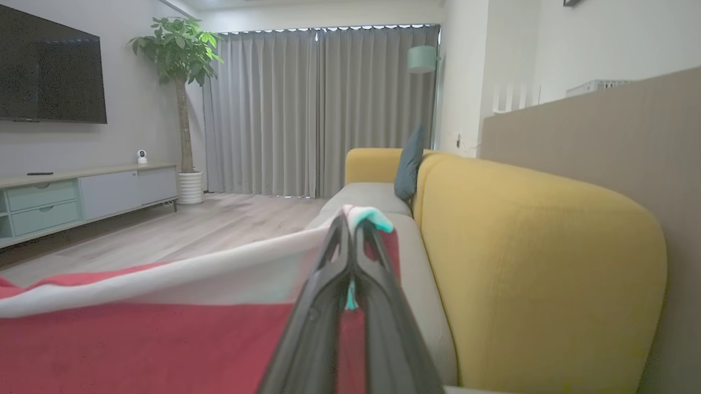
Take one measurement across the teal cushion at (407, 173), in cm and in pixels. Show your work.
Real span: about 45.8 cm
Endpoints: (402, 200), (416, 129)
Span in pixels = sqrt((416 - 402)^2 + (200 - 129)^2) = 72 px
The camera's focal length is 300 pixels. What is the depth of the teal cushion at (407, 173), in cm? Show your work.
Depth = focal length * real span / span in pixels = 300 * 45.8 / 72 = 190.8 cm
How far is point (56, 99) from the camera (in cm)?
207.9
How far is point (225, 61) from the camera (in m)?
3.769
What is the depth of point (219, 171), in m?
4.063
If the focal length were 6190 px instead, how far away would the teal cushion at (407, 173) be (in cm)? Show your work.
Depth = focal length * real span / span in pixels = 6190 * 45.8 / 72 = 3937.5 cm
